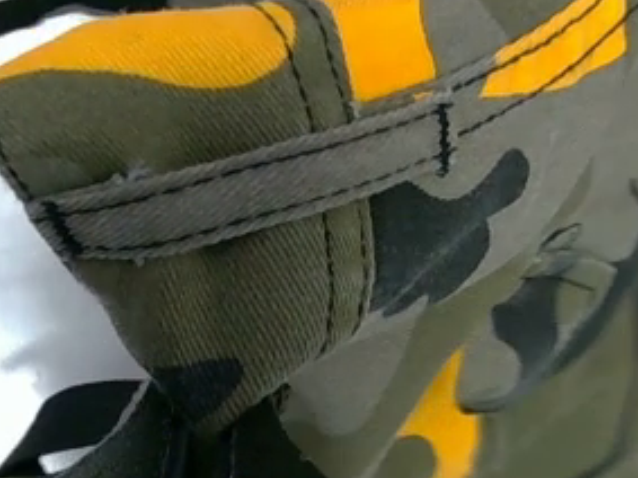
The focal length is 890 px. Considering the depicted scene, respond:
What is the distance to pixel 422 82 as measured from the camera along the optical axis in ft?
0.394

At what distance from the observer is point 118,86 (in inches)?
4.05

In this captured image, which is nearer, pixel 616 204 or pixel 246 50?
pixel 246 50

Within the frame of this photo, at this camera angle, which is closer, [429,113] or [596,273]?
[429,113]

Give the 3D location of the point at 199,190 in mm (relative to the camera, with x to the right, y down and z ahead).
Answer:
(-14, -6, 106)

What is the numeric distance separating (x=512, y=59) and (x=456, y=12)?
1.2 cm

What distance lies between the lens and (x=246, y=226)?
109 mm

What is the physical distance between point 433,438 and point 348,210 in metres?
0.209

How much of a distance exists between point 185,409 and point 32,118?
4.1cm

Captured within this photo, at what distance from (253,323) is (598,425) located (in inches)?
10.26

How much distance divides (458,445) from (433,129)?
0.214 meters

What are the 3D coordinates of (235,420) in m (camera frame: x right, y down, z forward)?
(-0.011, 0.023, 0.111)

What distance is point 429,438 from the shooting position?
0.307m

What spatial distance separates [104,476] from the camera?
0.091 meters

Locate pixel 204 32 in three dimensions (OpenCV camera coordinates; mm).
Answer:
(-14, -25, 108)

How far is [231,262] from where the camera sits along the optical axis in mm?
110

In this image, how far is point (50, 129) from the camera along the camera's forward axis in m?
0.101

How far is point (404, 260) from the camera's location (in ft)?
0.409

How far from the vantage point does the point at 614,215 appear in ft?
1.068
